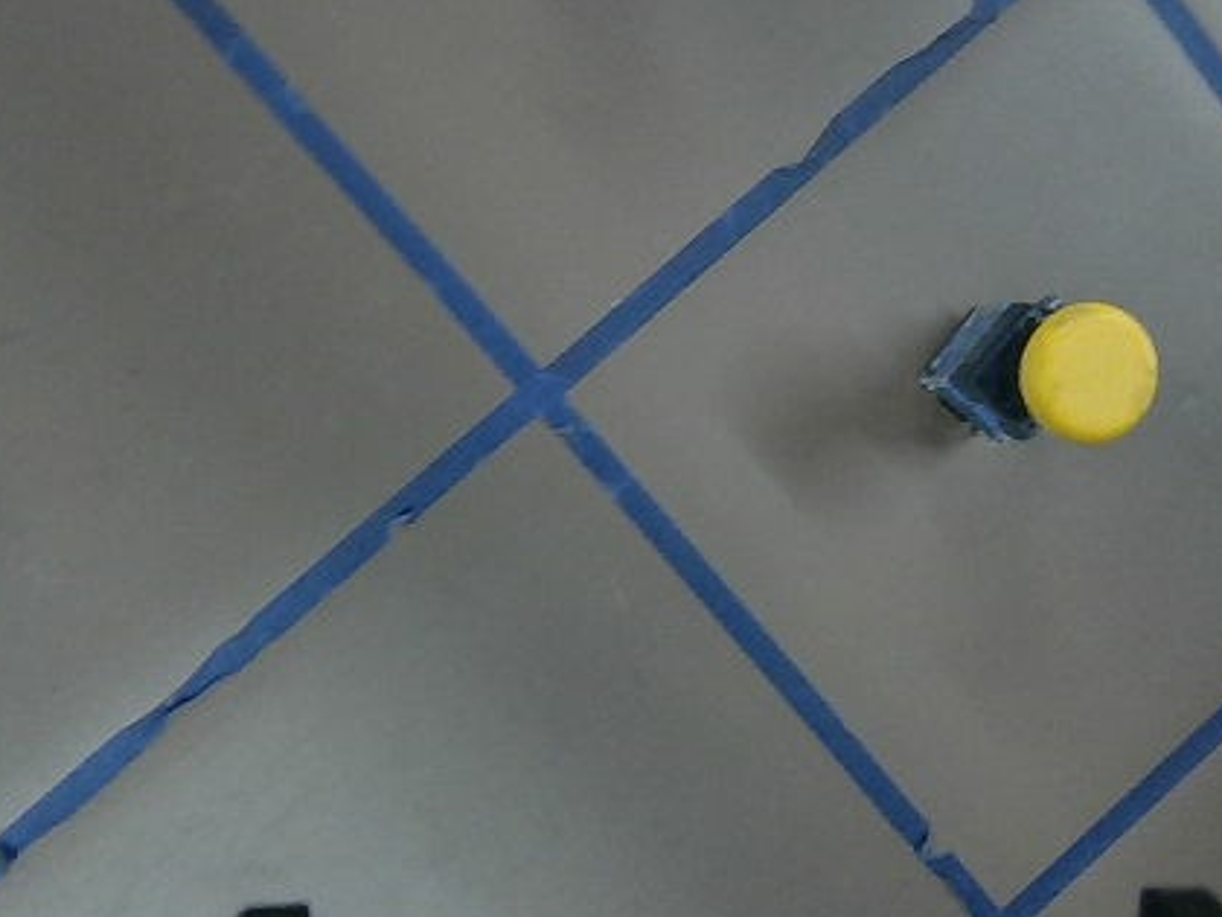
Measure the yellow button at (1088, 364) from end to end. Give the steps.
Physical size: about 3.8 cm
Edges: (1088, 304), (1088, 443)
Size in the image = 443 - 304 = 139 px
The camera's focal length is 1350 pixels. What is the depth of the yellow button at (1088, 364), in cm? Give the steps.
Distance from the camera = focal length * physical size / size in the image = 1350 * 3.8 / 139 = 36.9 cm
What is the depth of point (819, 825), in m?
0.447
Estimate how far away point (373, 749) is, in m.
0.422
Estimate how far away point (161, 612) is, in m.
0.409
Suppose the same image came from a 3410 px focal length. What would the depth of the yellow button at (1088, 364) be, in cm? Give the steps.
Distance from the camera = focal length * physical size / size in the image = 3410 * 3.8 / 139 = 93.2 cm
